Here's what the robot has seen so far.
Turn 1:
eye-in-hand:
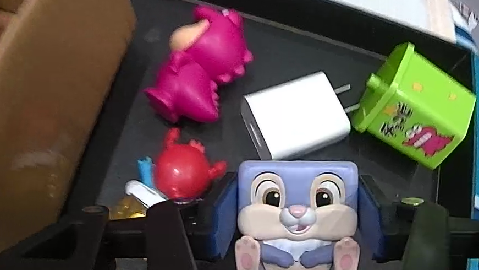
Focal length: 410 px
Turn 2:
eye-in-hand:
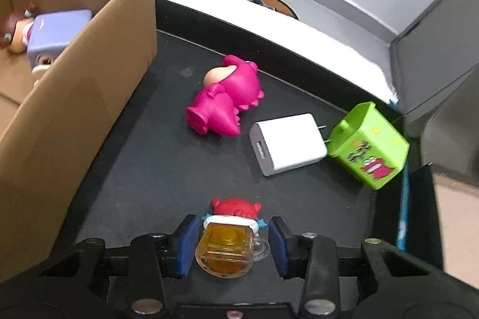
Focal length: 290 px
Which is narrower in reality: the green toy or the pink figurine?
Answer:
the pink figurine
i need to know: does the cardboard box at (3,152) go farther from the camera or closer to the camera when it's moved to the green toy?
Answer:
farther
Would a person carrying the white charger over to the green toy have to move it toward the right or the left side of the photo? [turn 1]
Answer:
right
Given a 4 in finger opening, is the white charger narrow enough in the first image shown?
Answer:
yes
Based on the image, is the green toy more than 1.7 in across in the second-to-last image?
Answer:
yes
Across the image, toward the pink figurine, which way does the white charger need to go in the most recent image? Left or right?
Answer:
left
